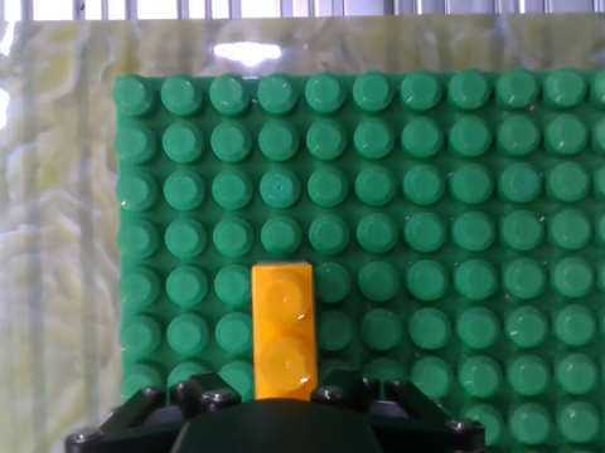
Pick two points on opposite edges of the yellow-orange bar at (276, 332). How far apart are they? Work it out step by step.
Real span ~ 3.1 cm
Edges: (254, 333), (314, 331)
Span in pixels = sqrt((314 - 254)**2 + (333 - 331)**2) = 60 px
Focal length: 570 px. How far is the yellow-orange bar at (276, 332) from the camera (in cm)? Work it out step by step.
Depth = focal length * real span / span in pixels = 570 * 3.1 / 60 = 29.4 cm
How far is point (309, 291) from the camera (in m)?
0.285
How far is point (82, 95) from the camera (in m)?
0.435
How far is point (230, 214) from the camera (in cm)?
37.8
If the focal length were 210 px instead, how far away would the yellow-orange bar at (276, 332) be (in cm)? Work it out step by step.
Depth = focal length * real span / span in pixels = 210 * 3.1 / 60 = 10.8 cm
